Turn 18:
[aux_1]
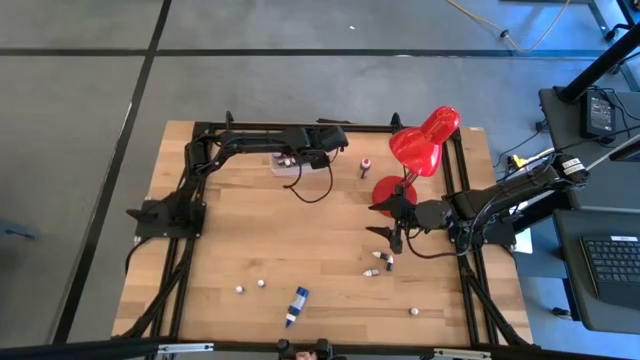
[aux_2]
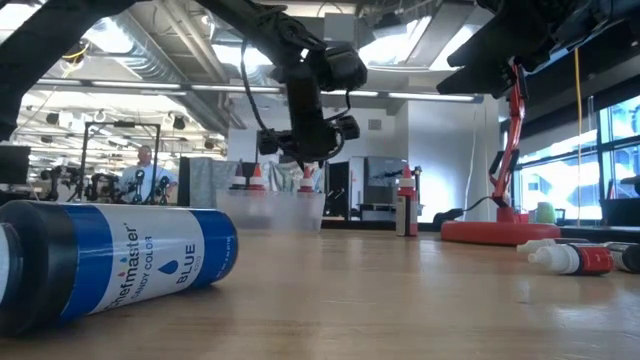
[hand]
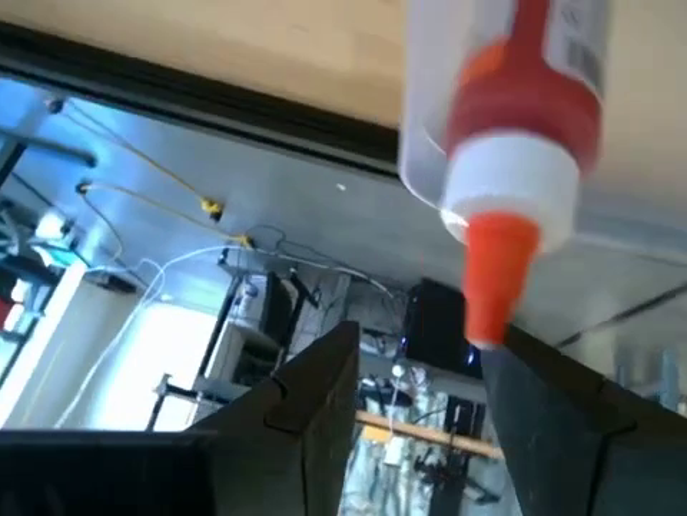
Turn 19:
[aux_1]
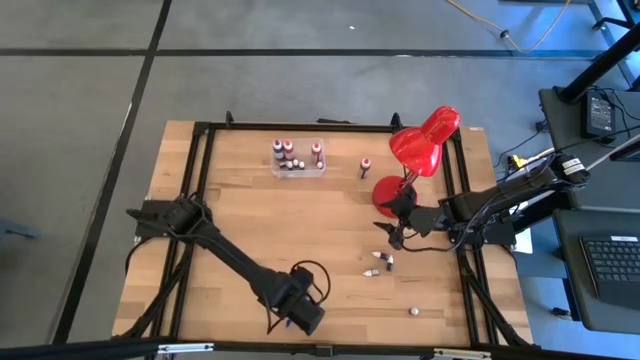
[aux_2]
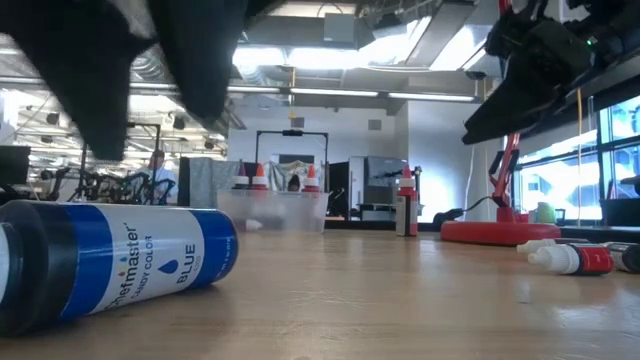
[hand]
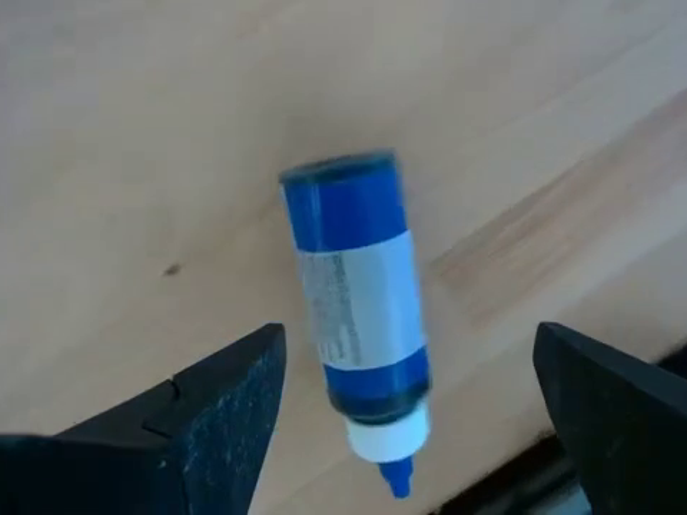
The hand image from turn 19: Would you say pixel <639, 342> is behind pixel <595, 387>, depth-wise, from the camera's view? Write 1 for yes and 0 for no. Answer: 1
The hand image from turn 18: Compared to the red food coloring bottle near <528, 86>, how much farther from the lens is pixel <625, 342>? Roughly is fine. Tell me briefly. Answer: Roughly 2656 millimetres farther from the camera.
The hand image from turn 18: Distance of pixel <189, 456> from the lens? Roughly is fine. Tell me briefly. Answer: Depth: 36 millimetres.
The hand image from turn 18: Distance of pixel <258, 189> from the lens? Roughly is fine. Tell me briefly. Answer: It's about 2261 millimetres away.
